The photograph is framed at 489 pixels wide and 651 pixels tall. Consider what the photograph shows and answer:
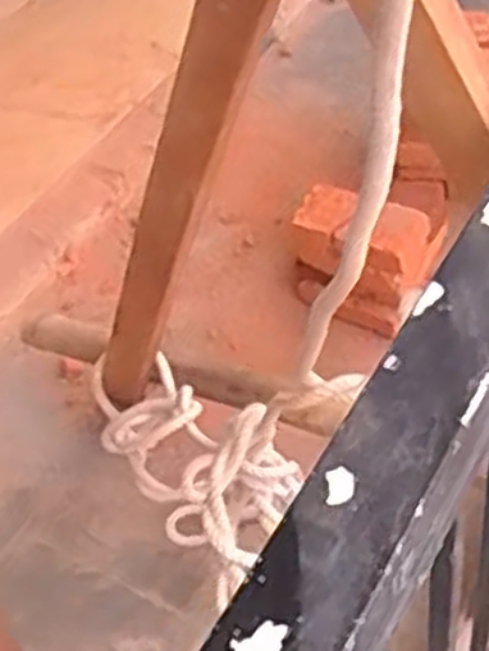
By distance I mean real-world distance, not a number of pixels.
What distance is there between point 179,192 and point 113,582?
678mm

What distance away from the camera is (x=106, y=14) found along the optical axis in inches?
91.75

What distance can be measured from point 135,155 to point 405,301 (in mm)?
639

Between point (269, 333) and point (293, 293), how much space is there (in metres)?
0.08

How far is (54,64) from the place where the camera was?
215.6 cm

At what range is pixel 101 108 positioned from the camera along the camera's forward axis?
2.01 metres

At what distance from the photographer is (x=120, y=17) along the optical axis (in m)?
2.31

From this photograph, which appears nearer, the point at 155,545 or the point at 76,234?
the point at 155,545

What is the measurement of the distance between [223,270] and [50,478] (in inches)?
19.28

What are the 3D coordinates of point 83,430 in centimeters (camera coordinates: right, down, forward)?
(-24.8, 16.2, 165.1)

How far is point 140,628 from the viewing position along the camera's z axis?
1436 millimetres

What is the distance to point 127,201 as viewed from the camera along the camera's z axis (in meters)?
1.91

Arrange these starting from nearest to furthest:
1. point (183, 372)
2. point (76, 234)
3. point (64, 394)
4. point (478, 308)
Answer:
point (478, 308), point (183, 372), point (64, 394), point (76, 234)

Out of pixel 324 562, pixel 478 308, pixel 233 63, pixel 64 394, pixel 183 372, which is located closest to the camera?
pixel 324 562

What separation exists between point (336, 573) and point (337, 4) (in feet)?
6.53

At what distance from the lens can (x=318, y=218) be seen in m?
1.60

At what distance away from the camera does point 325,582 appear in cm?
47.4

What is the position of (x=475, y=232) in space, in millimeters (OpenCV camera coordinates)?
(142, -57, 607)

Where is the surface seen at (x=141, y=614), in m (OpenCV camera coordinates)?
(-0.136, 0.393, 1.447)

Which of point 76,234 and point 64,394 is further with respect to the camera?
point 76,234

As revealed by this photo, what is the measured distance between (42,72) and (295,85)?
0.52m

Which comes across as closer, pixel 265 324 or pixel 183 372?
pixel 183 372

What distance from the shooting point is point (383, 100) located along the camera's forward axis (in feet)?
1.44
